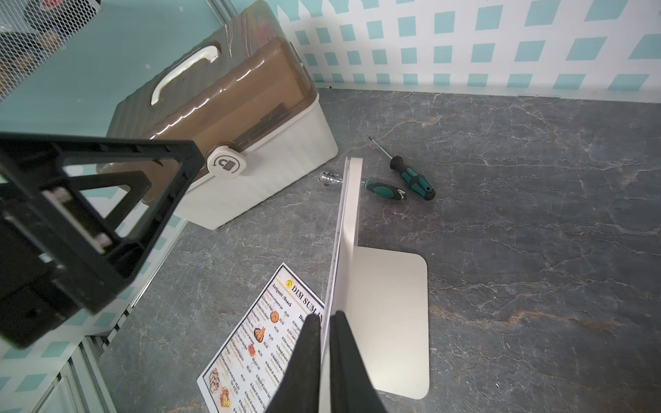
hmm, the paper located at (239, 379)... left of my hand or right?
left

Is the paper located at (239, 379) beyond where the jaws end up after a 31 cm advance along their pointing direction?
no

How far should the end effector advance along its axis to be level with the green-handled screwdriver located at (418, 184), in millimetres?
255 mm

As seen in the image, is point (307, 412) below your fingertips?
yes

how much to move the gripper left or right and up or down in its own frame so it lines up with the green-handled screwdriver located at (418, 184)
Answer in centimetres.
13.6 cm right, then 4.5 cm down

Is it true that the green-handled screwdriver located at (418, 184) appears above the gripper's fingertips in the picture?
yes

